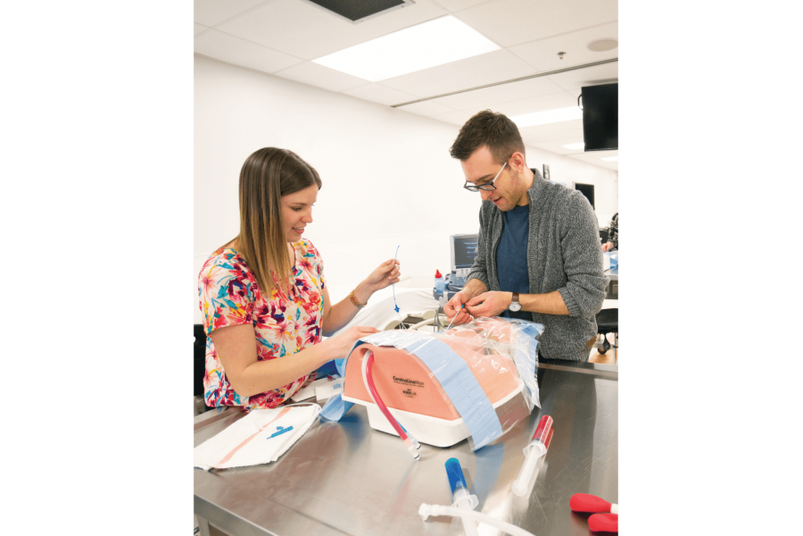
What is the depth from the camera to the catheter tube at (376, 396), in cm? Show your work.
Edge pixels: (366, 352), (403, 441)
Actual span parallel to the image plane ≈ 20.4 cm
Span in pixels = √((403 - 366)² + (441 - 352)²) = 96 px
Focal length ≈ 450 px
Distance = focal length × actual span / span in pixels = 450 × 20.4 / 96 = 95.6 cm
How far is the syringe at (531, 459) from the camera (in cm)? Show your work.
Edge pixels: (550, 416), (514, 493)
Actual span parallel to the image plane ≈ 16.6 cm
Span in pixels = √((550 - 514)² + (493 - 416)²) = 85 px
Distance = focal length × actual span / span in pixels = 450 × 16.6 / 85 = 87.9 cm
